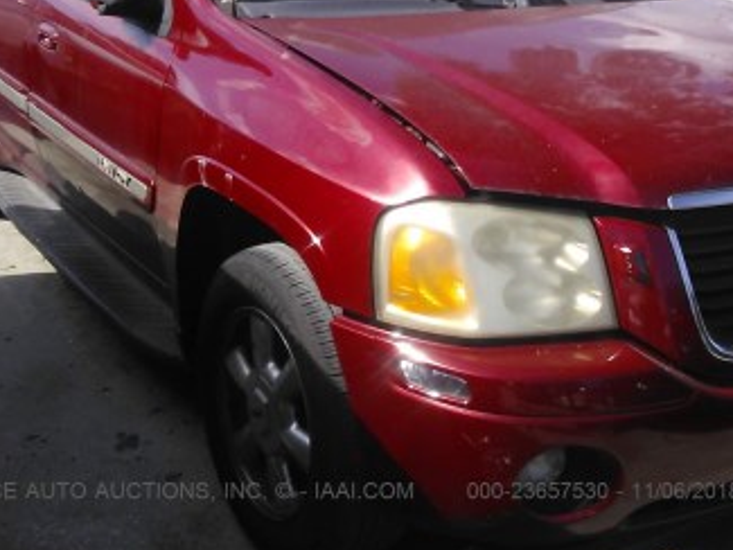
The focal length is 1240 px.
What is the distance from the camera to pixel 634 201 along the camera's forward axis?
8.10ft

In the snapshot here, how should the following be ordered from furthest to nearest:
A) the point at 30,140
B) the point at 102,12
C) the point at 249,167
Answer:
the point at 30,140
the point at 102,12
the point at 249,167

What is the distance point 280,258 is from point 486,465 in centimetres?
73

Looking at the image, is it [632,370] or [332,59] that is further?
[332,59]

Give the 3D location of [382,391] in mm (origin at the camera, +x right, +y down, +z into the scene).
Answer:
(33, 235, 2529)

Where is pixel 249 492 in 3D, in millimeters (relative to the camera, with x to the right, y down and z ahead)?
(-295, 551, 3194)

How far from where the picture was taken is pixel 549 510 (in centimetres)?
247

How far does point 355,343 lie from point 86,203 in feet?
6.09

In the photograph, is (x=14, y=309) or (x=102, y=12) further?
(x=14, y=309)

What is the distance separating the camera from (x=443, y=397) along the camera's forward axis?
7.98ft

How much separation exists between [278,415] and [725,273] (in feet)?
3.65

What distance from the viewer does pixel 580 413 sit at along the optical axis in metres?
2.40

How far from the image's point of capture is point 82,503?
11.7 feet

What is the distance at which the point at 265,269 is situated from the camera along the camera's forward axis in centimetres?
287

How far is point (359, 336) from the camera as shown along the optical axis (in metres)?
2.57

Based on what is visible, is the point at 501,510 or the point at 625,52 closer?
the point at 501,510

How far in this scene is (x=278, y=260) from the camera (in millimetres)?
2850

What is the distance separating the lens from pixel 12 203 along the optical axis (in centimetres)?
489

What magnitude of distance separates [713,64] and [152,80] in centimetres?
153

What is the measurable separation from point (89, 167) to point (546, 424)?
2.13 m

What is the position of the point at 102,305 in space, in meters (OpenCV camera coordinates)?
(-0.83, 0.09, 3.97)

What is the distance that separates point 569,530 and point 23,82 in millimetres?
2912

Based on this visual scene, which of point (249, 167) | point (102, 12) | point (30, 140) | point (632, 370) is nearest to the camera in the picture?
point (632, 370)
